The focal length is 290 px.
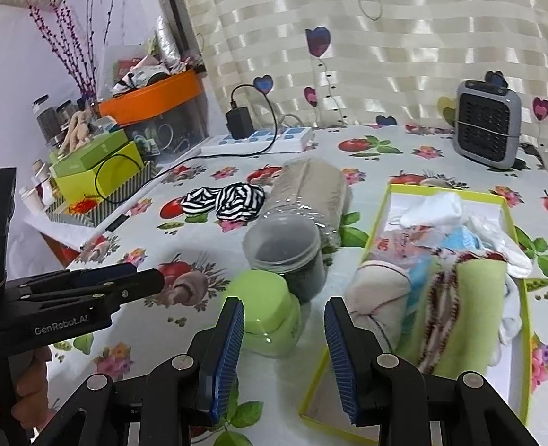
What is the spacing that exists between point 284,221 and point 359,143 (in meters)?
0.345

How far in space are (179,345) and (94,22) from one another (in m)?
1.023

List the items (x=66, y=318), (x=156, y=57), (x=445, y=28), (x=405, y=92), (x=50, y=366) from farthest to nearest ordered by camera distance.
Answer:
(x=156, y=57) → (x=405, y=92) → (x=445, y=28) → (x=50, y=366) → (x=66, y=318)

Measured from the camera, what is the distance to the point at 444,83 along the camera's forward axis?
453 mm

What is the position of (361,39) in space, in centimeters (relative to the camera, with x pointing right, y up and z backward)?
(16.5, 35.5, -46.3)

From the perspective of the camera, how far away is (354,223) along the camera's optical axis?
344mm

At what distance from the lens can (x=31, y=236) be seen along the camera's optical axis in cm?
89.3

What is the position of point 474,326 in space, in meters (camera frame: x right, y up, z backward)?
(0.113, -0.058, -0.129)

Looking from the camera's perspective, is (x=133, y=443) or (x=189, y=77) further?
(x=189, y=77)

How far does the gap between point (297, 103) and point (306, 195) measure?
0.428 m

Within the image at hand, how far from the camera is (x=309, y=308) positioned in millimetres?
259

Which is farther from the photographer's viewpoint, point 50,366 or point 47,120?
point 47,120

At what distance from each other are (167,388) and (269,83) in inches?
26.31

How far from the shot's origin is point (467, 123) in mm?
373

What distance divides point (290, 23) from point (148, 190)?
0.482 metres

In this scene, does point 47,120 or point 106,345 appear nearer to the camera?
point 106,345

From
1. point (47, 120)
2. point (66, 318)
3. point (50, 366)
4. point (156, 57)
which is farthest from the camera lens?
point (47, 120)

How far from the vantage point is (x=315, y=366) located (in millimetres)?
211

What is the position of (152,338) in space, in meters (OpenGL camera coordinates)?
(-0.129, -0.120, -0.271)

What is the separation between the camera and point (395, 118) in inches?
22.09

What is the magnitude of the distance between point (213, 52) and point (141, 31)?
0.308m

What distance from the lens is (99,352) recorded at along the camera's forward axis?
10.43 inches

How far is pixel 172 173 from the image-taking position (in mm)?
629
